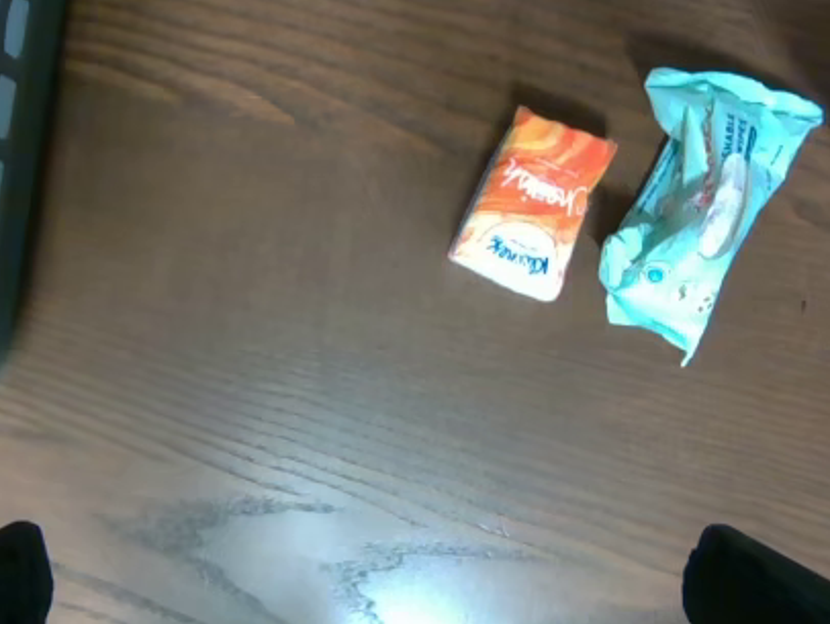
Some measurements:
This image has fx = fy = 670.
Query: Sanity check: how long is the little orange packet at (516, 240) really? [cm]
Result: ~7.2 cm
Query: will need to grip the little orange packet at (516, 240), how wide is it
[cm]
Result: ~4.6 cm
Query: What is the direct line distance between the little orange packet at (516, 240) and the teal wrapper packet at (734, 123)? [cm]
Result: ~10.0 cm
